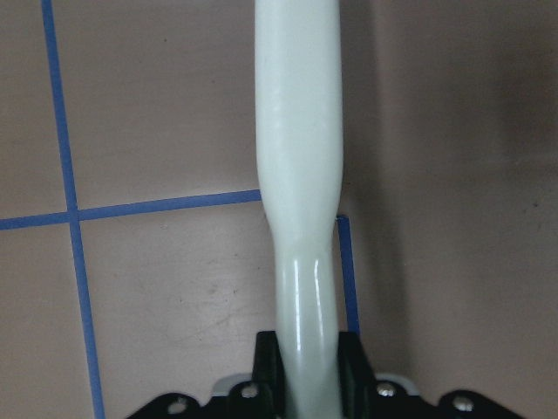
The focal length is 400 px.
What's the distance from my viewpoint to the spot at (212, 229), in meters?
I'd say 0.359 meters.

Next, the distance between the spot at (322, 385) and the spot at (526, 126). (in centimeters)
Approximately 29.9 centimeters.

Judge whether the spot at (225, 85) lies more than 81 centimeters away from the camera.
no

